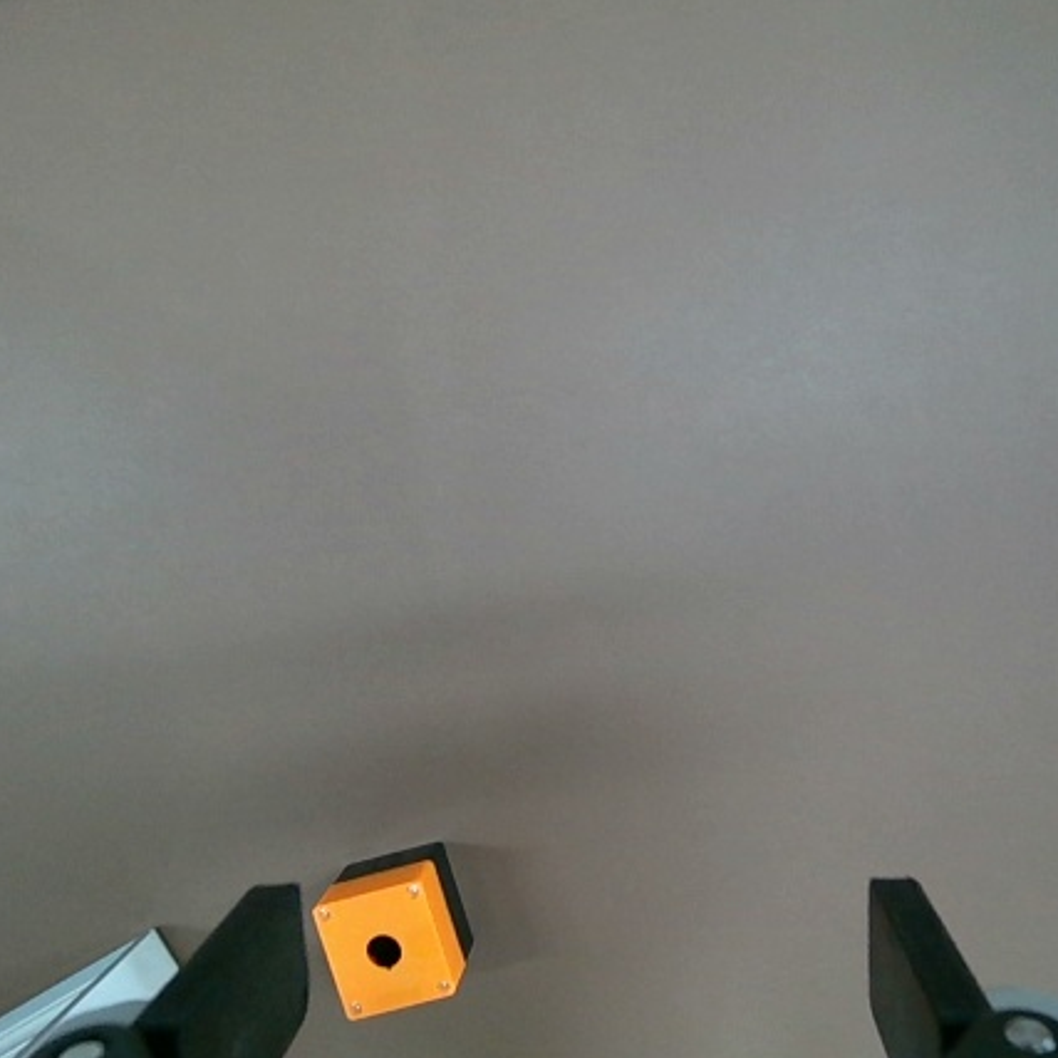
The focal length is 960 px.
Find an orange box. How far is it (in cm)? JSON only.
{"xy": [392, 922], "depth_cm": 59.1}
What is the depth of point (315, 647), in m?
0.637
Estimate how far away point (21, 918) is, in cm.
66.0
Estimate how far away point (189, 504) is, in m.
0.629
